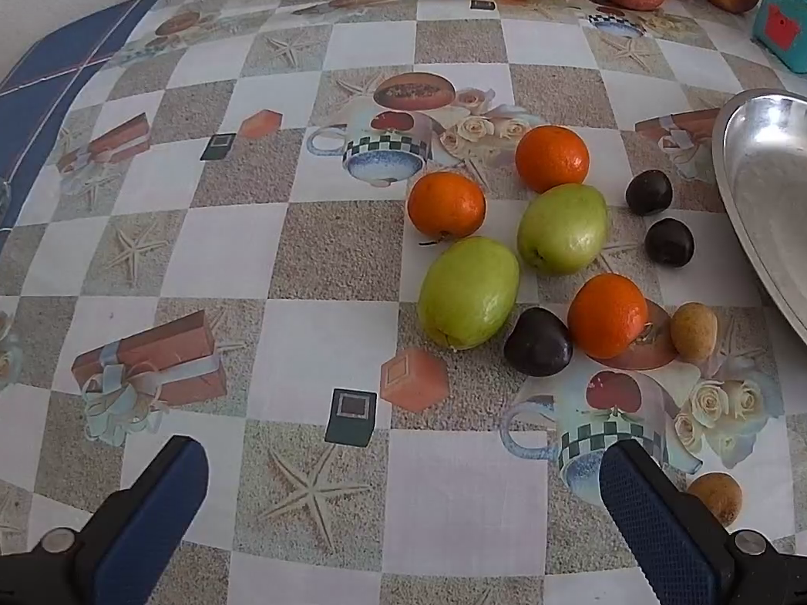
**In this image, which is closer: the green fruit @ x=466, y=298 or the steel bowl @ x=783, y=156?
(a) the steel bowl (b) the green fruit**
b

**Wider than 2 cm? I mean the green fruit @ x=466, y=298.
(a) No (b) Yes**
b

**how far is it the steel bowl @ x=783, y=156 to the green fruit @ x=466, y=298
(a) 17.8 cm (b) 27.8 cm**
b

